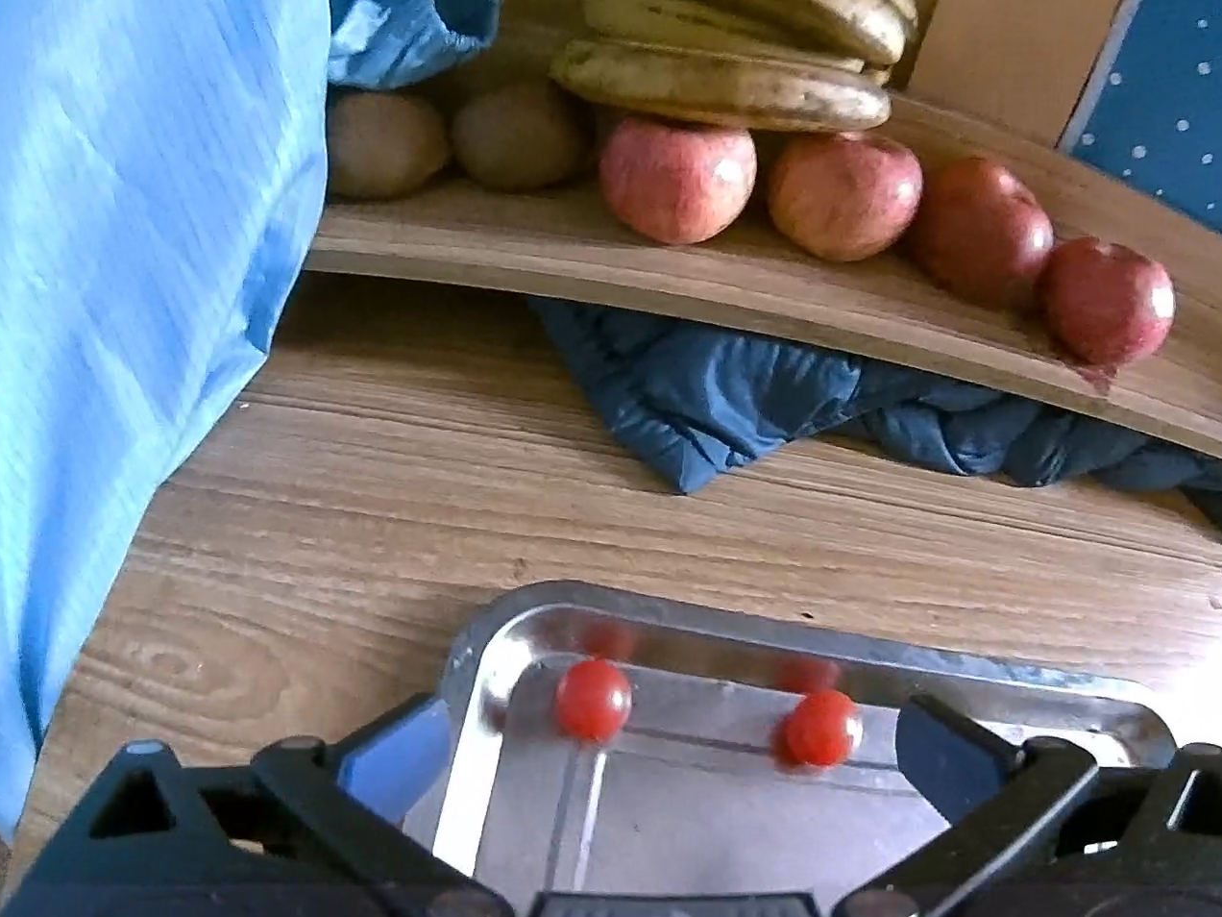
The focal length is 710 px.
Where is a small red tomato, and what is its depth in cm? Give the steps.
Pixel: (595, 701)
Opposite edges: (572, 735), (614, 665)
Apparent span = √((614 - 572)² + (735 - 665)²) = 82 px
Real span ≈ 2.6 cm
Distance from the camera = focal length · real span / apparent span = 710 · 2.6 / 82 = 22.5 cm
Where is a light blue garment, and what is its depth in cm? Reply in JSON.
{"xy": [151, 62], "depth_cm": 15.6}
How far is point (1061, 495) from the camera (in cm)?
33.5
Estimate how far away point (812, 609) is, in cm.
27.0
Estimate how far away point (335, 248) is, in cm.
25.1
